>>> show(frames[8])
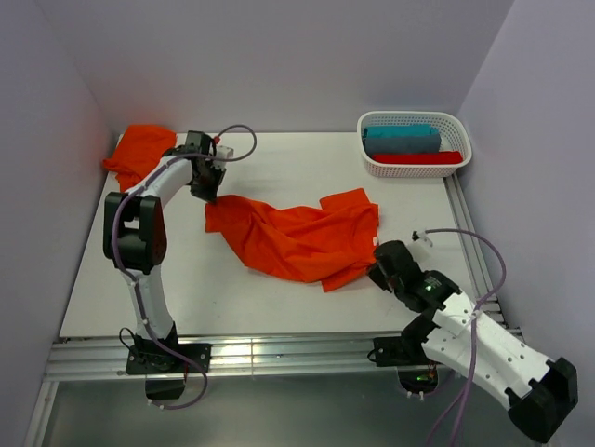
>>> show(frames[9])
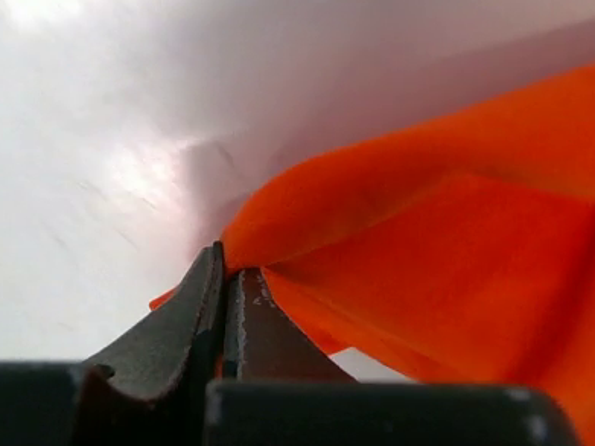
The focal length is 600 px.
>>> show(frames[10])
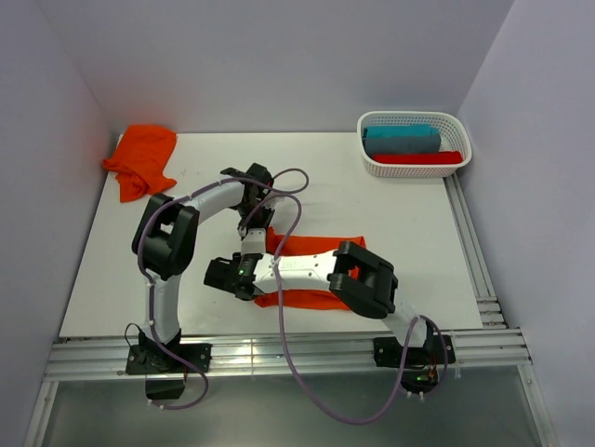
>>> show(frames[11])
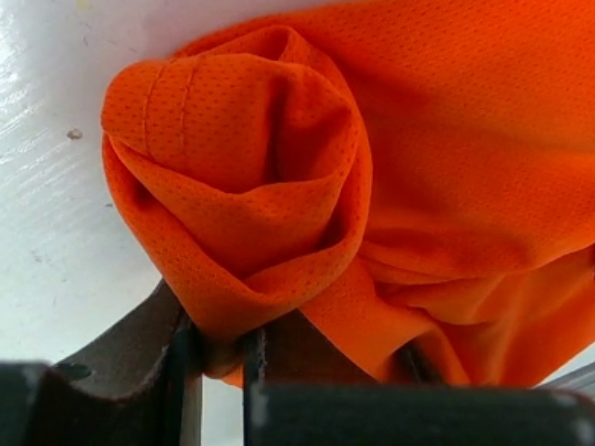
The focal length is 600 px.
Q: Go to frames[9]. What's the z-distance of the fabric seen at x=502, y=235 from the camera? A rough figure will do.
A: about 18 cm
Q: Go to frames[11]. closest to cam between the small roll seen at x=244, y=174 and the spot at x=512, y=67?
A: the small roll seen at x=244, y=174
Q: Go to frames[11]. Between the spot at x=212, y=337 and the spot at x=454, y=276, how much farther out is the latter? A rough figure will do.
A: about 6 cm
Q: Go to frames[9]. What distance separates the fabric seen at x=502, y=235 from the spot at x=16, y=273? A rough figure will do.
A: about 16 cm
